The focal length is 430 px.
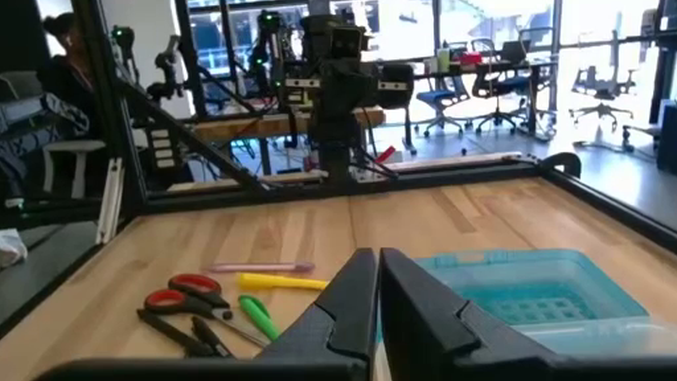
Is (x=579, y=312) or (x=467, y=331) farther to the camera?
(x=579, y=312)

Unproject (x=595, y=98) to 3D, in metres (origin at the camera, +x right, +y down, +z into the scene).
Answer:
(2.342, -0.836, 3.877)

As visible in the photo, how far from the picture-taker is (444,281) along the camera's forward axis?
0.445 metres

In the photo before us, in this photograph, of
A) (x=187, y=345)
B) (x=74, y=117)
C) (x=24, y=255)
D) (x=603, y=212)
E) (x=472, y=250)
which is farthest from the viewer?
(x=24, y=255)

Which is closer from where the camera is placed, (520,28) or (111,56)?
(111,56)

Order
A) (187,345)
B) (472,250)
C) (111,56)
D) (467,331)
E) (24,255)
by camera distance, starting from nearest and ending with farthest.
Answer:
(467,331), (187,345), (472,250), (111,56), (24,255)

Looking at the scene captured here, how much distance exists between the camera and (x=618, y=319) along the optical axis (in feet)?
1.127

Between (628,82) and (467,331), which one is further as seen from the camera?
(628,82)

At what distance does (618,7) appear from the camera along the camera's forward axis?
12.230ft

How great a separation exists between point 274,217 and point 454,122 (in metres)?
3.554

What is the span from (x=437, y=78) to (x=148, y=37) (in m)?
2.228

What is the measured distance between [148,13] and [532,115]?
3161 millimetres

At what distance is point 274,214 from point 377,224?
173 millimetres

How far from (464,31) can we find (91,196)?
11.805 feet

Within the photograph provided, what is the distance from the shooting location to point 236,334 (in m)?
0.397

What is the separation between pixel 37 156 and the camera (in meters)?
0.755

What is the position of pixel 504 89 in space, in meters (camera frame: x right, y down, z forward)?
(1.458, -0.888, 3.771)

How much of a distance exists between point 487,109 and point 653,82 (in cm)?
133.2

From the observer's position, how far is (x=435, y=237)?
0.561 meters

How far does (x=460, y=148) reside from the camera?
3.521 m

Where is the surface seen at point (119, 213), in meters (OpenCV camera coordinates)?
(-0.362, 0.038, 0.714)

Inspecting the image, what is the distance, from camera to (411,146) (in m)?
3.771

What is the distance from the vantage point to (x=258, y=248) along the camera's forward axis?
572mm
